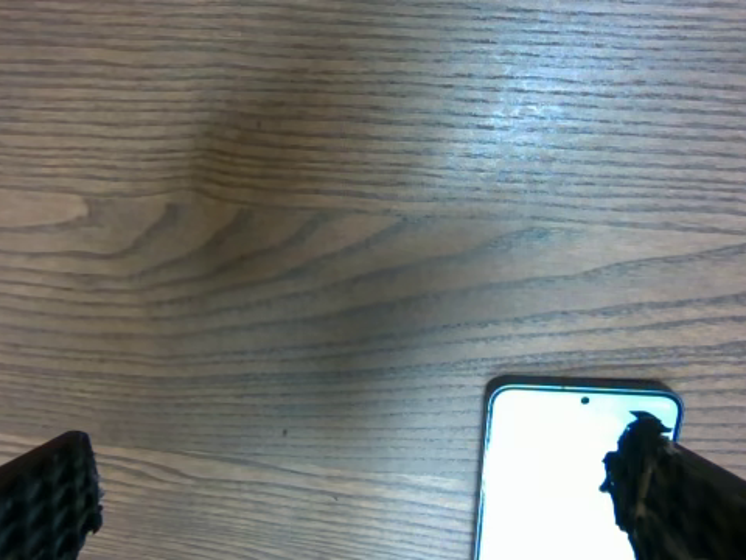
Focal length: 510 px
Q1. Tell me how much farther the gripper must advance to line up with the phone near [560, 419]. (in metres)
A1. 0.094 meters

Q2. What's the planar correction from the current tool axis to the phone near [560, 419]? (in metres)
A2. right by 0.093 meters; down by 0.073 meters

